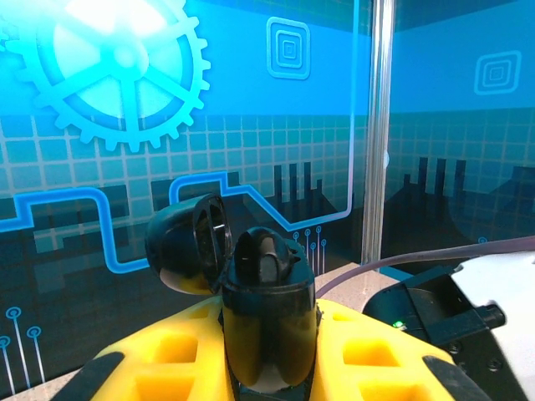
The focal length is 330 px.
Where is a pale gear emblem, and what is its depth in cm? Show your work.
Location: (118, 58)
Endpoints: (17, 76), (202, 76)
Apparent size = 202 − 17 = 185 px
Physical size ≈ 26.9 cm
Depth = focal length × physical size ÷ apparent size = 330 × 26.9 ÷ 185 = 48.0 cm
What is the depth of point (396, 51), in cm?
79.5
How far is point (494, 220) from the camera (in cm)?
67.7
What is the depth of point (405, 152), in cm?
81.6
